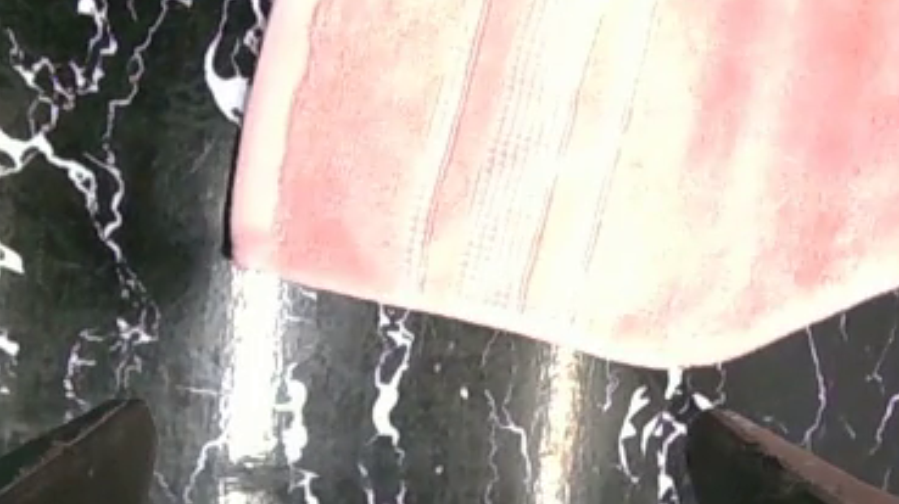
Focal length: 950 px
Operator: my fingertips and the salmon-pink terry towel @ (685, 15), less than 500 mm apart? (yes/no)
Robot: yes
